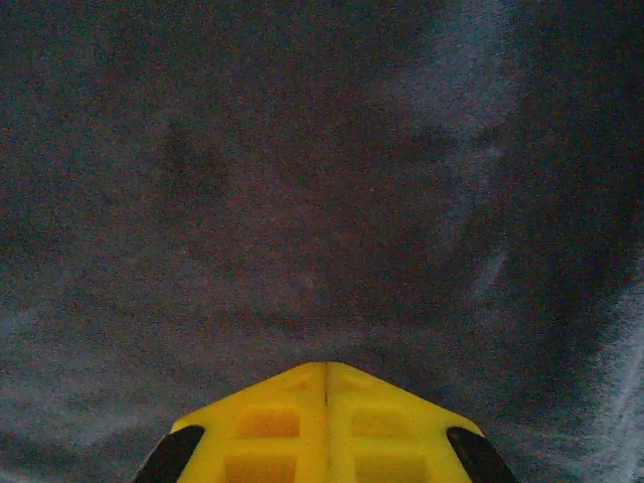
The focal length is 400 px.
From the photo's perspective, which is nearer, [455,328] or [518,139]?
[518,139]

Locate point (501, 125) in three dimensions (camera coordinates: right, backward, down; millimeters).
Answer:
(38, -82, -24)

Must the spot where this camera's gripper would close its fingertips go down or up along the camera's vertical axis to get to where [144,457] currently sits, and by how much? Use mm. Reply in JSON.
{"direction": "down", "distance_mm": 50}

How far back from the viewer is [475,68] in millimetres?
79

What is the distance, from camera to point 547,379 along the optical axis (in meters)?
0.104

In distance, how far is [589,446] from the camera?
0.367ft

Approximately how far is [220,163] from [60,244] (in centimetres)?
5.9

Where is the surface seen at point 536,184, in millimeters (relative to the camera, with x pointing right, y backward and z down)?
(47, -86, -12)

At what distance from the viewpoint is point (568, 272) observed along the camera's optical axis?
92mm

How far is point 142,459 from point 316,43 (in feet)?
0.522

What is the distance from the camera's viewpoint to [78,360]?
13.6cm

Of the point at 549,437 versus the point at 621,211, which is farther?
the point at 549,437

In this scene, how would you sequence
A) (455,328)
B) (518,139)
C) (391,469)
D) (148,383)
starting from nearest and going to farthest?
1. (391,469)
2. (518,139)
3. (455,328)
4. (148,383)

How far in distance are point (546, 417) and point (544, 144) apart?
0.249ft

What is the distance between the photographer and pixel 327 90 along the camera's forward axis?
3.37 inches

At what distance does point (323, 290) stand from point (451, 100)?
5.6cm

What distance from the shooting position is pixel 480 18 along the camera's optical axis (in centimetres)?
7.6

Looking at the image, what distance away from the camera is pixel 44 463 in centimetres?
16.4

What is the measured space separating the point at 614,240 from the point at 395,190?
50 mm

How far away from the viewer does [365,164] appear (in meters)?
0.090

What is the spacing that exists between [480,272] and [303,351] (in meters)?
0.054

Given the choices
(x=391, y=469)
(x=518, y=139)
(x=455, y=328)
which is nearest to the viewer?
(x=391, y=469)

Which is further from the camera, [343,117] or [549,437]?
[549,437]

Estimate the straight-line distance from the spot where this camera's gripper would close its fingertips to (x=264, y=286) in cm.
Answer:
3.1

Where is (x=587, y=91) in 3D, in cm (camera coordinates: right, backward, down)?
(5.3, -7.8, -3.0)

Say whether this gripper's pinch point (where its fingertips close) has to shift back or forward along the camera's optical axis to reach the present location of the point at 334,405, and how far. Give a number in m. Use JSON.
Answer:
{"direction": "back", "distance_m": 0.023}

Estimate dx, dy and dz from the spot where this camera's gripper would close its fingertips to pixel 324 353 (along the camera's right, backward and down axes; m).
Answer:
(0.000, -0.021, -0.001)
